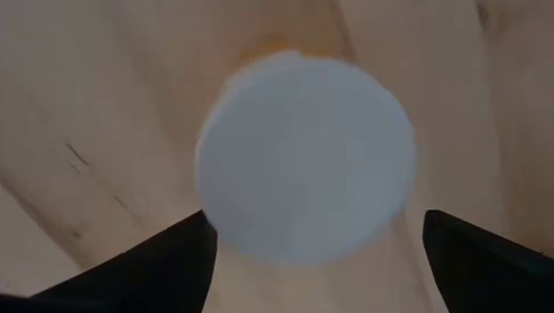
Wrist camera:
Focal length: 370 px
What's the difference between how far the surface at (114, 206) is and how far the surface at (10, 0) is from the camera? Answer in a sentence.
Answer:
The surface at (114, 206) is farther from the camera than the surface at (10, 0) by 31 millimeters.
Distance of the surface at (291, 121) relative to the surface at (36, 229)? Answer in a sentence.
Answer:
The estimated distance from the surface at (291, 121) to the surface at (36, 229) is 132 millimeters.
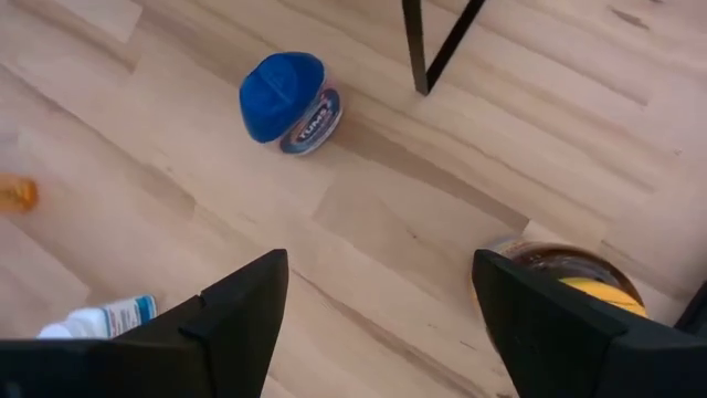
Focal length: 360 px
Distance of the surface at (415, 222) relative to the surface at (34, 51)? Answer in a sentence.
Answer:
The estimated distance from the surface at (415, 222) to the surface at (34, 51) is 458 millimeters.
